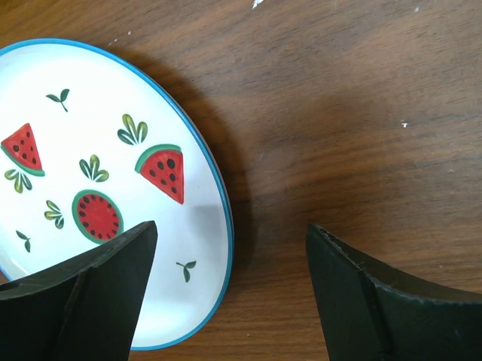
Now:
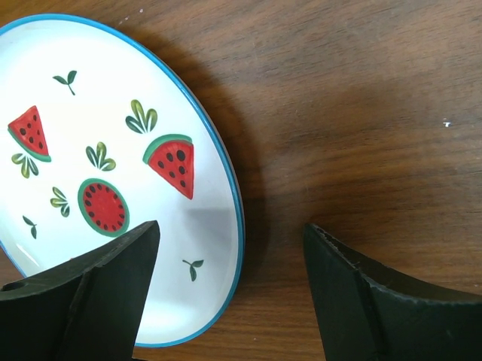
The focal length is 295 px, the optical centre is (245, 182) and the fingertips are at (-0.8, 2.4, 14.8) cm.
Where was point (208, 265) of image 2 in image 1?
[201, 266]
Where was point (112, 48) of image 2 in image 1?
[103, 67]
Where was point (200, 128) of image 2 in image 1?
[188, 137]
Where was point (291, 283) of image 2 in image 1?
[279, 278]
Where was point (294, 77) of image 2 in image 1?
[271, 88]
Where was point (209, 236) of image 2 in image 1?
[201, 238]
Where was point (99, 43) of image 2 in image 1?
[90, 63]
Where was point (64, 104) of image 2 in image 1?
[57, 120]
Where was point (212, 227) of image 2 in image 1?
[204, 228]
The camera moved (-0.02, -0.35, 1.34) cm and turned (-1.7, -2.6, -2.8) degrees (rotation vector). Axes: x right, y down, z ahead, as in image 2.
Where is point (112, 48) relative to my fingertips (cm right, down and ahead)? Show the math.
In image 1: (103, 67)
Lens distortion: small
Corrected for the turn = (103, 67) rotated by (1.7, 2.6, 2.8) degrees = (123, 53)
Disparity in x = 123 - 112 = 11 px
Pixels from centre = 123 - 245 = -122 px
Depth = (focal length * move right - pixels from centre * move ahead) / disparity = (295 * (-0.02) - (-122) * 1.34) / 11 = (-5.9 - (-163.48)) / 11 = 157.58 / 11 = 14.3 cm
Right of the camera ~ -6.6 cm
Down from the camera ~ -6.6 cm
Offset = (right, down, depth) - fingertips = (-6.6, -6.6, 14.3) - (-0.8, 2.4, 14.8) = (-5.8, -9.0, -0.5) cm
If I closed now, would that point be between the fingertips? no
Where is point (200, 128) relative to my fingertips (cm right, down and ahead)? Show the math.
In image 1: (188, 137)
Lens distortion: small
Corrected for the turn = (188, 137) rotated by (1.7, 2.6, 2.8) degrees = (204, 126)
Disparity in x = 204 - 200 = 4 px, too small to triangulate
Depth ~ 13.8 cm
Right of the camera = (x - centre x) * depth / focal length = (200 - 245) * 13.8 / 295 = -2.1 cm
Down from the camera = (y - centre y) * depth / focal length = (128 - 182) * 13.8 / 295 = -2.5 cm
Offset = (right, down, depth) - fingertips = (-2.1, -2.5, 13.8) - (-0.8, 2.4, 14.8) = (-1.3, -4.9, -1.0) cm
If I closed now, would that point be between the fingertips? no
